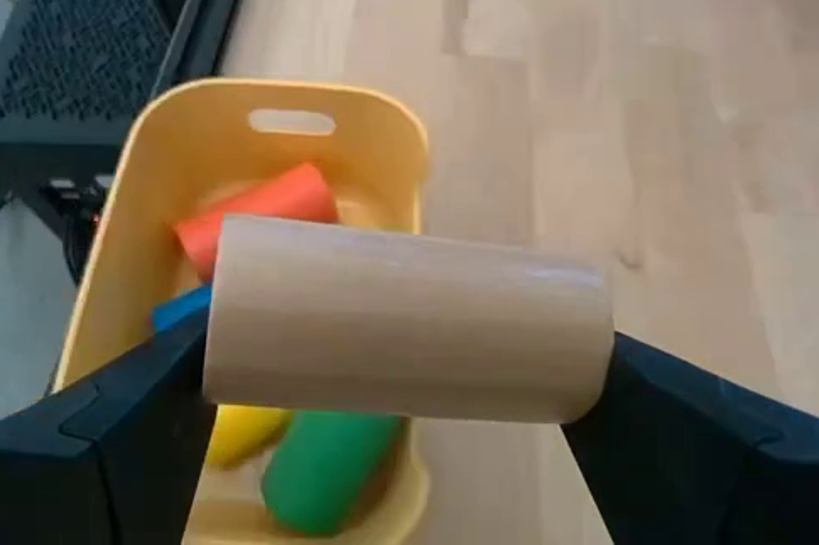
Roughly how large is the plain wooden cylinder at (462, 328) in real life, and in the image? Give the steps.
Actual size ~ 6.2 cm
Opposite edges: (211, 307), (612, 341)
Size in pixels = sqrt((612 - 211)**2 + (341 - 307)**2) = 402 px
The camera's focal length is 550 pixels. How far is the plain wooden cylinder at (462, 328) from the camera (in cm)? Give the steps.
Depth = focal length * actual size / size in pixels = 550 * 6.2 / 402 = 8.5 cm
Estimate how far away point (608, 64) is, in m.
0.277
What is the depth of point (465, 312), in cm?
8.0
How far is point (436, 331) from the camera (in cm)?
7.9
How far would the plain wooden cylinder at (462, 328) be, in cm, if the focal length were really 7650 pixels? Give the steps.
Depth = focal length * actual size / size in pixels = 7650 * 6.2 / 402 = 118.0 cm
